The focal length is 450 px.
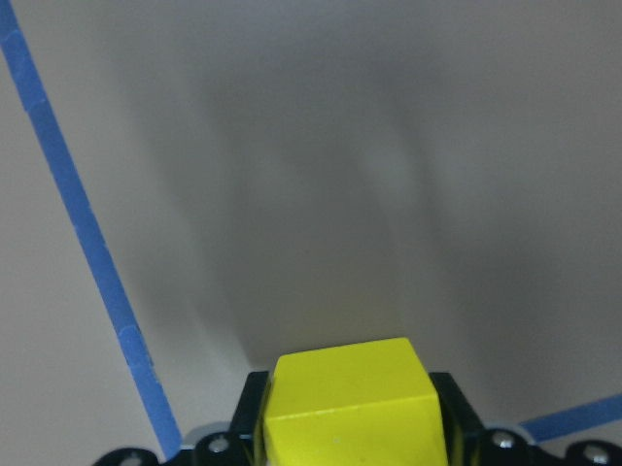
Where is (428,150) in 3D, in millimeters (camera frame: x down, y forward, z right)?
(-31, 166, 42)

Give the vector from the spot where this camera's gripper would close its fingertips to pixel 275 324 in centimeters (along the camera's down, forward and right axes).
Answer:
(-2.2, 1.6, -2.7)

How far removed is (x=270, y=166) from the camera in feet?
0.558

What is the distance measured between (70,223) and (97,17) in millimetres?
79

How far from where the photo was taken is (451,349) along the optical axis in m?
0.174

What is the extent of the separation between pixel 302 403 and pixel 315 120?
99 millimetres

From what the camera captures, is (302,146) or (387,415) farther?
(302,146)

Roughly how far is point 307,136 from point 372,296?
0.066 metres

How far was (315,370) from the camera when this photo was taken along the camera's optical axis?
15.7cm

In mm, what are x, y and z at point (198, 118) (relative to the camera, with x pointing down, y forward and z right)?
(-44, 170, -43)

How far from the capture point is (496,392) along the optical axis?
174mm

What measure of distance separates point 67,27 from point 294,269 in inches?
4.93

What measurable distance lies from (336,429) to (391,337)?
0.055 metres

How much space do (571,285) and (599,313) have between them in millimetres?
15

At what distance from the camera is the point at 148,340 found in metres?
0.180

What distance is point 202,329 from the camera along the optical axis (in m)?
0.178

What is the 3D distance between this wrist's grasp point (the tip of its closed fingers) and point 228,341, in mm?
52

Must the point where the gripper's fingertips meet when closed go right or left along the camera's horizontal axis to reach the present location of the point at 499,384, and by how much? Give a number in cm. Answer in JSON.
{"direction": "right", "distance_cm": 5.9}

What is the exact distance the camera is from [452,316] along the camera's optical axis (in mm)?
172

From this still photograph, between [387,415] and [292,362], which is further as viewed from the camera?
[292,362]

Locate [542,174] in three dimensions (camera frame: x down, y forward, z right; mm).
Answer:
(-22, 164, 84)

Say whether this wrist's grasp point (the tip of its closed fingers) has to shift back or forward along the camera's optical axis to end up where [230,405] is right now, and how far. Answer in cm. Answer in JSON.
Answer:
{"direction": "forward", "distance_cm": 2.1}

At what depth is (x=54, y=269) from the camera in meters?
0.179

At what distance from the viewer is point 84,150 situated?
0.173 metres

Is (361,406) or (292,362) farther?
(292,362)
